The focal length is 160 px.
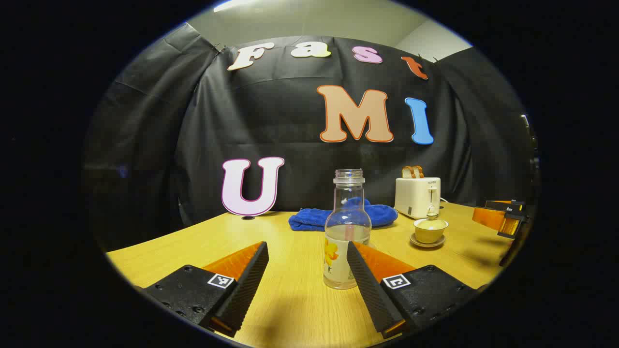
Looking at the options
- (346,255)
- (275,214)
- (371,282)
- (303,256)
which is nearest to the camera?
(371,282)

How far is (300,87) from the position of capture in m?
0.621

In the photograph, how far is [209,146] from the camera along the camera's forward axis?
0.616m

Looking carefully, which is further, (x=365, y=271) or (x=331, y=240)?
(x=331, y=240)

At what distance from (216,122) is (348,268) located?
810 mm

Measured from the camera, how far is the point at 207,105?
2.028ft

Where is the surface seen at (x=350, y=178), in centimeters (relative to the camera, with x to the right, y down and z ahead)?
(4.5, 0.3, 16.3)

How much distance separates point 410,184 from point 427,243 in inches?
11.95

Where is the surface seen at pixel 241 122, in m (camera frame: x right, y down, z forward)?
(-0.315, -0.283, 0.625)

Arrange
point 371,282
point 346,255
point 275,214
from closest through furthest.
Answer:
1. point 371,282
2. point 346,255
3. point 275,214

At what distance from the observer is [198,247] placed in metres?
0.252

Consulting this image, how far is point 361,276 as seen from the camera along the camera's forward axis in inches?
3.40

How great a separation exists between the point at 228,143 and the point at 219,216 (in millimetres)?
367

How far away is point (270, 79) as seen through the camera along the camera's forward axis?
62.2 cm

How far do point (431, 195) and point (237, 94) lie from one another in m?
0.978

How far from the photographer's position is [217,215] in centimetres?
60.8

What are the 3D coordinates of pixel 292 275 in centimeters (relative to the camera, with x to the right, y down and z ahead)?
(-2.7, 18.3, 20.2)

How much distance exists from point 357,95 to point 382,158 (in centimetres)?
36.1

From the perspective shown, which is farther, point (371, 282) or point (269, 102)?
point (269, 102)

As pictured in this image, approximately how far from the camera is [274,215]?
58.9cm

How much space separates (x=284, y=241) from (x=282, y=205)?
0.296m

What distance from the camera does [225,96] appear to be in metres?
0.622

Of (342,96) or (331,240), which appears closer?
(331,240)
